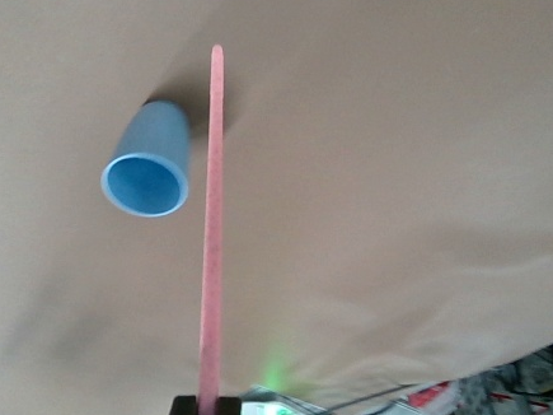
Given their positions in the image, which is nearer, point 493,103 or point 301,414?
point 493,103

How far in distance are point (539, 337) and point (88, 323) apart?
78.7 cm

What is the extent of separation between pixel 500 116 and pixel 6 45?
50.4 cm

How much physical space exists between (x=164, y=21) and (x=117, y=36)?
0.162 feet

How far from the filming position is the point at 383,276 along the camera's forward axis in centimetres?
73.7

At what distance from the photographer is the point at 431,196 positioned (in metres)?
0.622

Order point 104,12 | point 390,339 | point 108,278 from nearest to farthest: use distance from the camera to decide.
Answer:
point 104,12 < point 108,278 < point 390,339

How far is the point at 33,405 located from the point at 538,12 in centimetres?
122.3

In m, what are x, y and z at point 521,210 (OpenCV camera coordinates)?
(0.307, 0.005, 0.639)

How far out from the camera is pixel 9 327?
85.0 centimetres

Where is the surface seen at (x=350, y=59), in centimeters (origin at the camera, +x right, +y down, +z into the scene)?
(7.0, -14.1, 49.0)

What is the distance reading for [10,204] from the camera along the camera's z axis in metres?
0.626

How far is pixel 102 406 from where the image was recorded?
1099 mm

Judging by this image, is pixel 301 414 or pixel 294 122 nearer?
pixel 294 122

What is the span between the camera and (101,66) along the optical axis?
49.1 cm

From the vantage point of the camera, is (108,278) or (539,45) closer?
(539,45)

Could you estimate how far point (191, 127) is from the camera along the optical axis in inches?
21.45

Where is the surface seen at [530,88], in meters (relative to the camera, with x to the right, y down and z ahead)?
(0.252, -0.117, 0.517)

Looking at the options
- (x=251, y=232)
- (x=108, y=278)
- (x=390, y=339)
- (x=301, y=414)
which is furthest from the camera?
(x=301, y=414)

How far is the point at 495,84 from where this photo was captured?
0.512 meters

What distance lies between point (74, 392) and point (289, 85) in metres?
0.894

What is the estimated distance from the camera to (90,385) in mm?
1019

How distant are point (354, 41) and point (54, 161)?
0.365 meters
